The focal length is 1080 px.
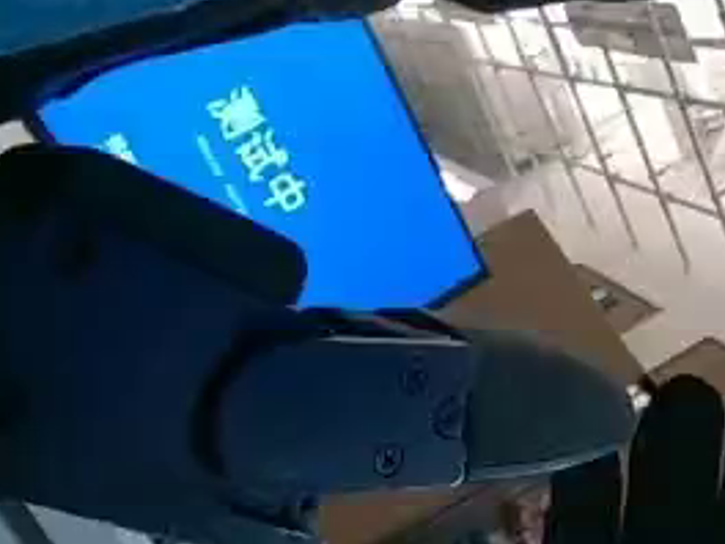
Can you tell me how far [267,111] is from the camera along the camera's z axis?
1188 millimetres

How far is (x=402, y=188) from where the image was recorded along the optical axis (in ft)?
4.079

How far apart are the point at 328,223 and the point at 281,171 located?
7.9 cm

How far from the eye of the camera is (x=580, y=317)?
3.768m

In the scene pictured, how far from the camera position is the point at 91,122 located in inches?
44.81

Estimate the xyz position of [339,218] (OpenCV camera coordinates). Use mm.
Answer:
(-24, -61, 1224)

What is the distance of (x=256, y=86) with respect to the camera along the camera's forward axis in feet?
3.881

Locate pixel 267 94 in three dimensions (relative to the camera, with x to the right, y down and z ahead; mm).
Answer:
(-100, -193, 1186)

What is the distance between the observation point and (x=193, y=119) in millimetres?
1168

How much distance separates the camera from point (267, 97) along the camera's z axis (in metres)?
1.187

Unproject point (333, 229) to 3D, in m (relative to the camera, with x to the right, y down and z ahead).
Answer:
(-0.030, -0.048, 1.223)

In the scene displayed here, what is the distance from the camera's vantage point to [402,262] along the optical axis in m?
1.254

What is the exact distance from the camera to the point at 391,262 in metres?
1.249
